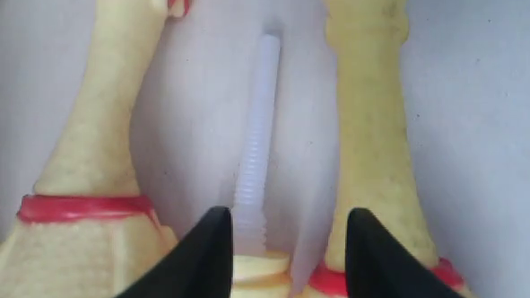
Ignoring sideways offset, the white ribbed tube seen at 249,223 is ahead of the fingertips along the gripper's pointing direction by 2.7 inches.
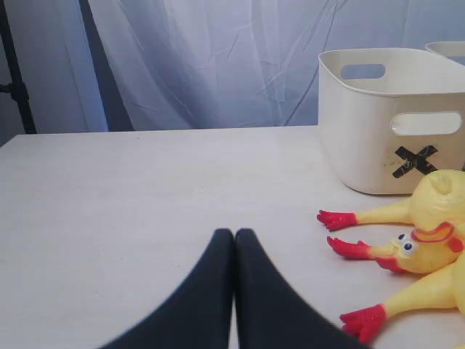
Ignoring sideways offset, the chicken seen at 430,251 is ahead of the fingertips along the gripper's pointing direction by 7.1 inches.
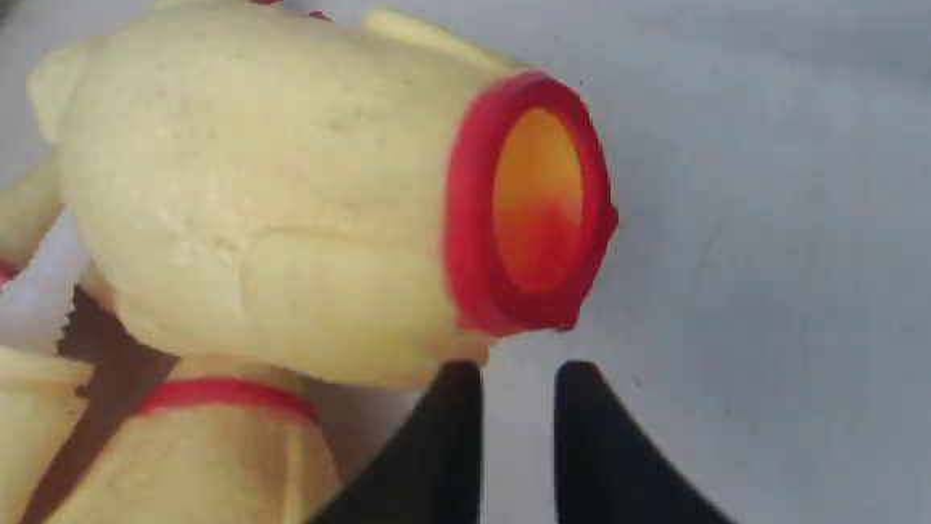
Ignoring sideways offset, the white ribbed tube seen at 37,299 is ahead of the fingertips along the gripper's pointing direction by 3.2 inches.
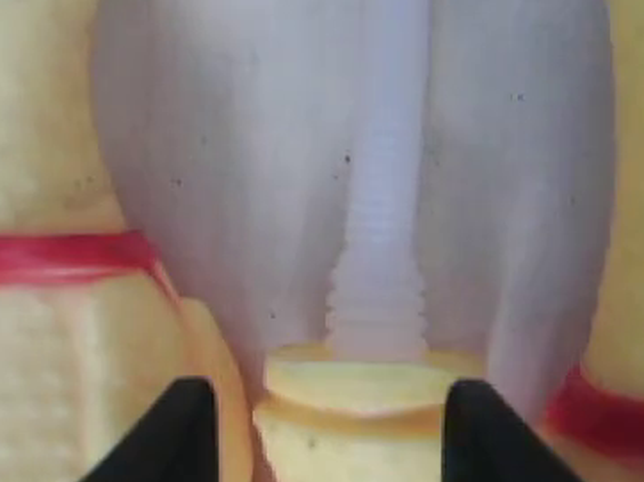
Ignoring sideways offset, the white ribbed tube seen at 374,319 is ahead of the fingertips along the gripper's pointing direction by 1.9 inches.
